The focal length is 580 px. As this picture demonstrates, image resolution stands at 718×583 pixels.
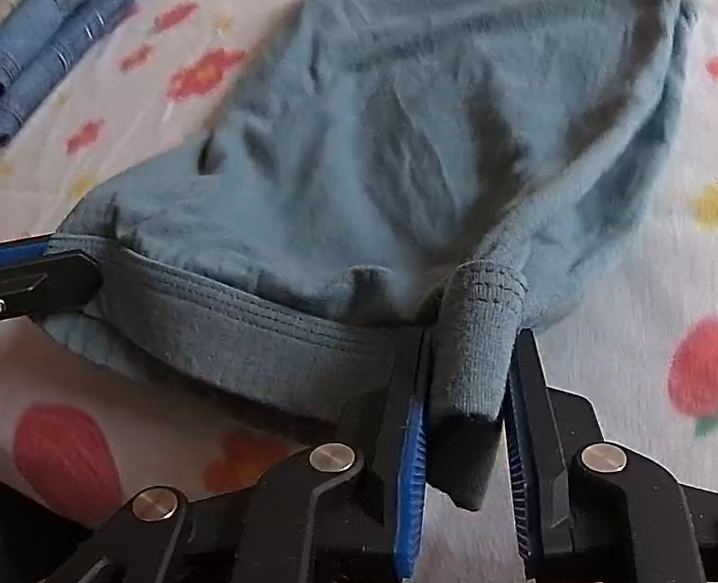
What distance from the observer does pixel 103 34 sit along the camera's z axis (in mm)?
462

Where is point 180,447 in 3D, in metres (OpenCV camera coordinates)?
(-0.061, 0.053, 0.187)

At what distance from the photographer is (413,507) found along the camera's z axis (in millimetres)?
76

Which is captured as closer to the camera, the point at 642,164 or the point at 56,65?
the point at 642,164

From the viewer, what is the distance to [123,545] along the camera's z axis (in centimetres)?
6.9

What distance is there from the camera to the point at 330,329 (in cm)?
14.9

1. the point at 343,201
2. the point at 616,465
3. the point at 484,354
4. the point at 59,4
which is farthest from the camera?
the point at 59,4

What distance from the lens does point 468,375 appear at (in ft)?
0.327

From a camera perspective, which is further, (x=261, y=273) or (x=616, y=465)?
(x=261, y=273)

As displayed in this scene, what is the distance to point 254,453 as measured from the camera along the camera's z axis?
178 millimetres

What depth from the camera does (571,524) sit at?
0.227 feet

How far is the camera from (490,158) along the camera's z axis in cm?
20.5

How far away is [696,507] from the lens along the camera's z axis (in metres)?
0.068

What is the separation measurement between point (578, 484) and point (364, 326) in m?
0.082

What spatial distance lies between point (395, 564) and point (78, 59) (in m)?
0.503

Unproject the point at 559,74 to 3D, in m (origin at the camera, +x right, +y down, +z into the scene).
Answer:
(0.083, -0.090, 0.223)

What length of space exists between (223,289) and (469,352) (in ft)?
0.267

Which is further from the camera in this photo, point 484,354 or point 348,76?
point 348,76

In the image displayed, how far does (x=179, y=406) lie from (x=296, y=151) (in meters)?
0.110

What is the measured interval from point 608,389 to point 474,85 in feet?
0.459

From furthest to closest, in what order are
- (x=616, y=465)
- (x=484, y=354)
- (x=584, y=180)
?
(x=584, y=180), (x=484, y=354), (x=616, y=465)

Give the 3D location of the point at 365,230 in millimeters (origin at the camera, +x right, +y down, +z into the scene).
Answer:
(2, -21, 203)

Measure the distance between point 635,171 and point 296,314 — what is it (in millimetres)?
123
